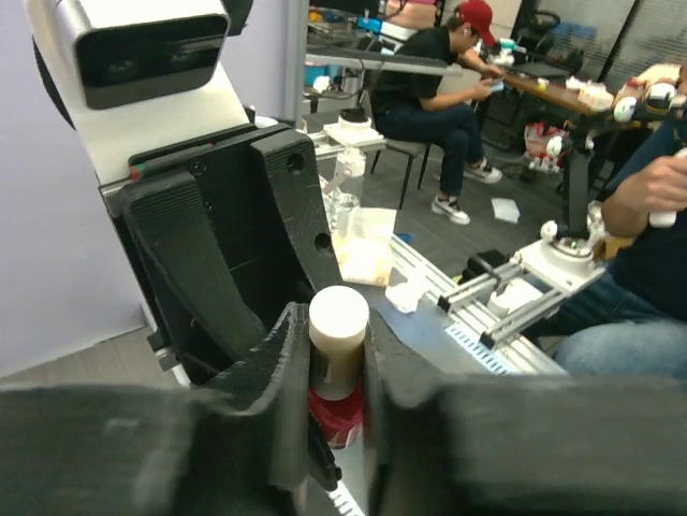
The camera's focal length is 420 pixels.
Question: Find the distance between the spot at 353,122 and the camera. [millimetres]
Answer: ~1375 millimetres

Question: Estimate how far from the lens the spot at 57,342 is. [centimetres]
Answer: ~68.5 centimetres

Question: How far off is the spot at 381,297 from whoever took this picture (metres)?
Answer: ~0.865 metres

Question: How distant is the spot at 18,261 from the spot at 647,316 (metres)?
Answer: ~1.115 metres

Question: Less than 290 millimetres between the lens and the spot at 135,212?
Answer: yes

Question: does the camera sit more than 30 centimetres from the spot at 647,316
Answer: yes

